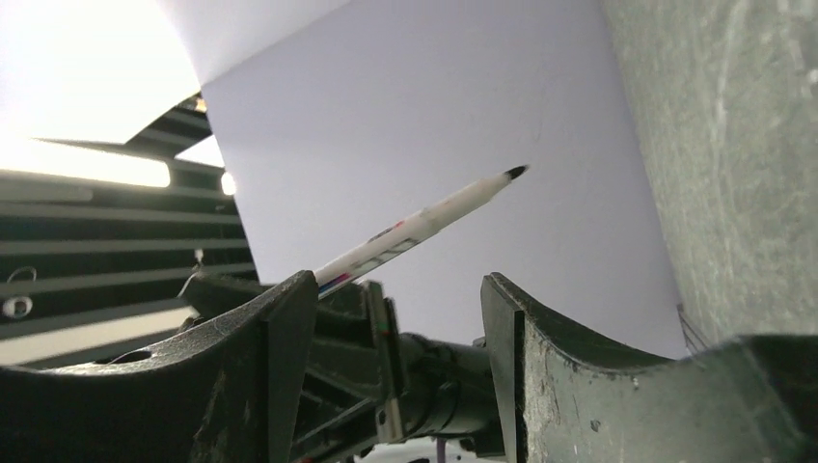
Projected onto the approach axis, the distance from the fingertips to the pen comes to 1.0 centimeters.
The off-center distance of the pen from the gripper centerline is 0.7 centimeters right.
